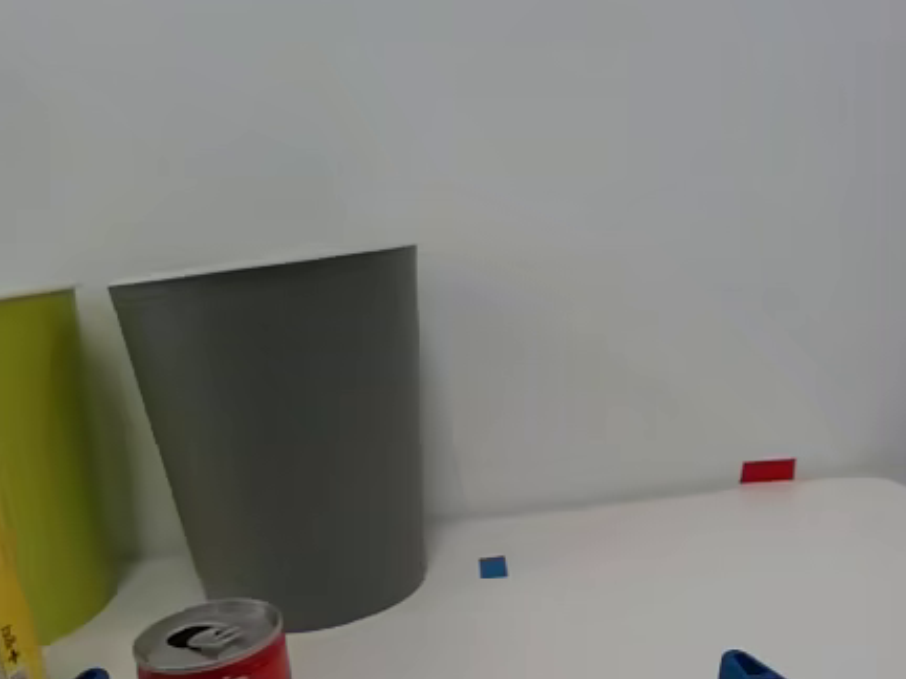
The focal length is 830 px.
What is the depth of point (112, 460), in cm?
66.7
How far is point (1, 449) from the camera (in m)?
0.501
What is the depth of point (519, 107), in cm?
60.5
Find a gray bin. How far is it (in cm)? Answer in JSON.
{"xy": [288, 436], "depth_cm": 48.1}
